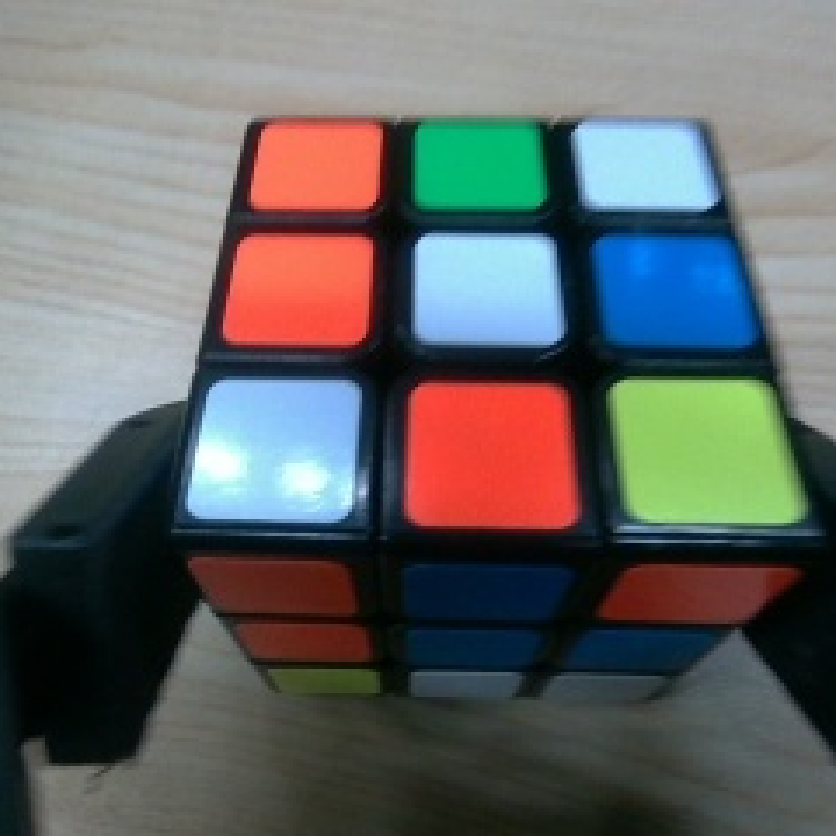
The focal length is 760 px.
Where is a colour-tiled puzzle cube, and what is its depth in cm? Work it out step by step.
Location: (496, 513)
Opposite edges: (193, 409), (782, 409)
Apparent span = 782 − 193 = 589 px
Physical span ≈ 4.9 cm
Distance from the camera = focal length × physical span ÷ apparent span = 760 × 4.9 ÷ 589 = 6.3 cm
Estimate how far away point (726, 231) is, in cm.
7.1
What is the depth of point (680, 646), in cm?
7.5
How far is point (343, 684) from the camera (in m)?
0.102
